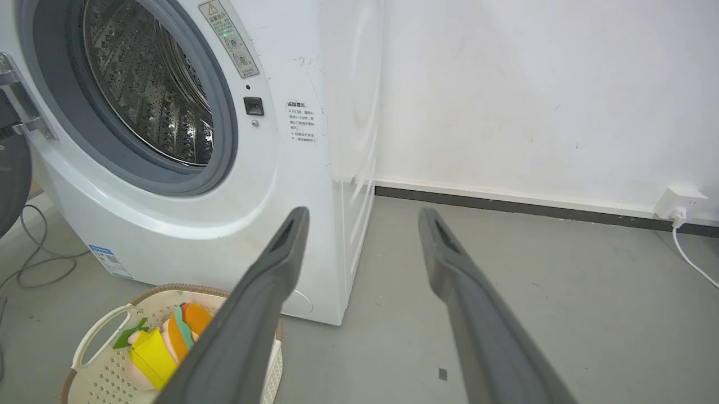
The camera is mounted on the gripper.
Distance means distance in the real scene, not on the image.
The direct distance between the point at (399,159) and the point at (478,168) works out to 24.9 centimetres.
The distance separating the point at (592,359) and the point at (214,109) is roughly 83.6 centimetres.
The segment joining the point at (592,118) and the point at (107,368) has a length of 119.7 centimetres.
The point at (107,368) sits 44.6 centimetres from the camera.
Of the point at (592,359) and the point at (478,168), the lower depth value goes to the point at (592,359).
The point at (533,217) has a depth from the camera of 89.5 centimetres.
